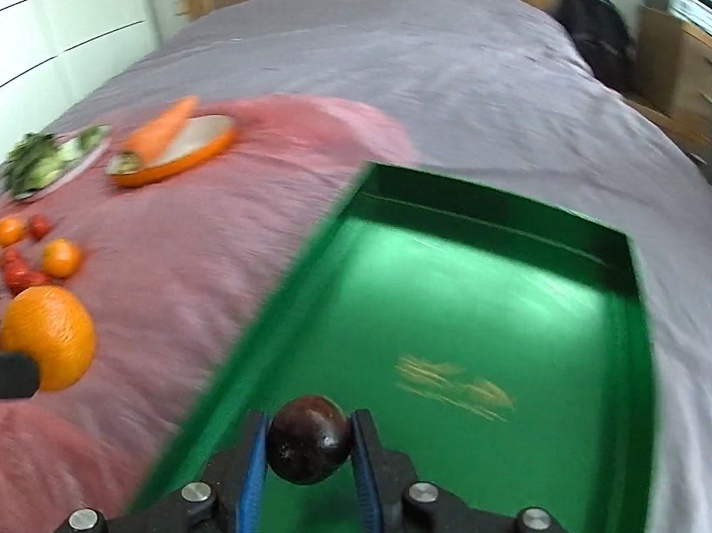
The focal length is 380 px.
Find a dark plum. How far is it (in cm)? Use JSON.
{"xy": [309, 446], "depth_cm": 10.3}
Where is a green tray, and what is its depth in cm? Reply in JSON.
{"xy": [535, 304], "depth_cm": 21.1}
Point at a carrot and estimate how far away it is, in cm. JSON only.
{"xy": [163, 141], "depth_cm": 40.5}
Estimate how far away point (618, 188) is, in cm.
27.7
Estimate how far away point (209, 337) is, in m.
0.219
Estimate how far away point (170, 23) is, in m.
1.373
